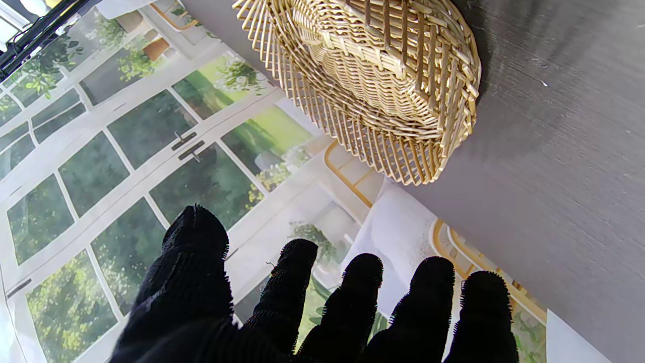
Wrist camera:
Checking: how far is the spot at (x=294, y=50) from my camera right now (cm)? A rough figure will do.
38
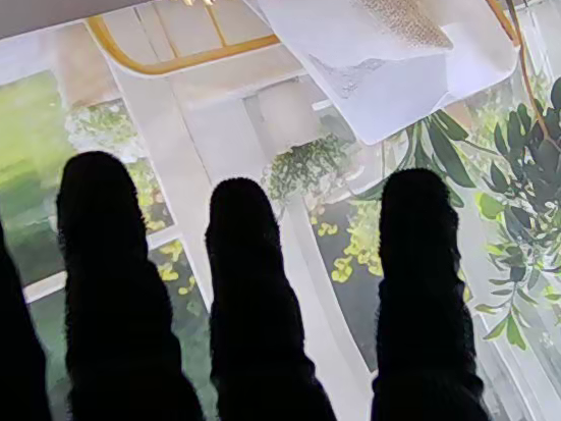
Checking: how far is the spot at (x=154, y=77) from my camera right now (cm)? A rough figure will do.
51
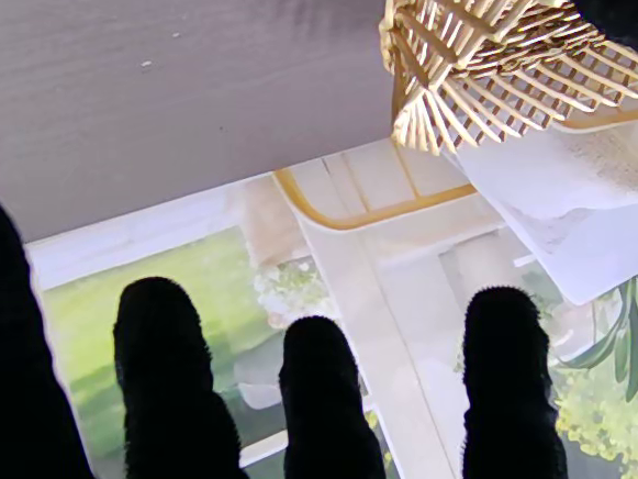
Checking: how far is the spot at (x=315, y=91) from my camera right now (cm)? A rough figure will do.
38
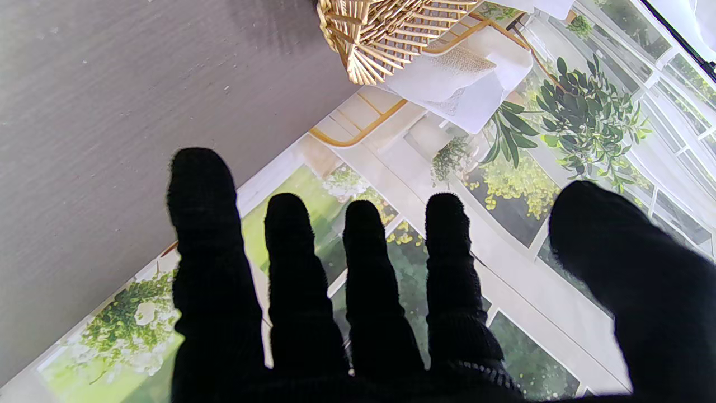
Checking: how far is the spot at (x=147, y=335) from my camera right now (cm)? A rough figure will do.
42
